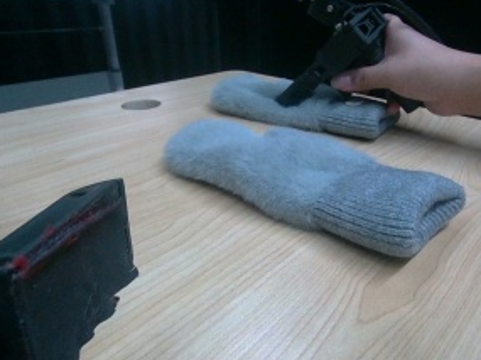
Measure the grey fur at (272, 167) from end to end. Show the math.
True size ≈ 21.1 cm
Edge pixels: (175, 134), (443, 227)
Apparent size = √((443 − 175)² + (227 − 134)²) = 284 px
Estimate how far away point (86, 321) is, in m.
0.072
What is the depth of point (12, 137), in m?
0.369
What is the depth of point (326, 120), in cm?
38.6
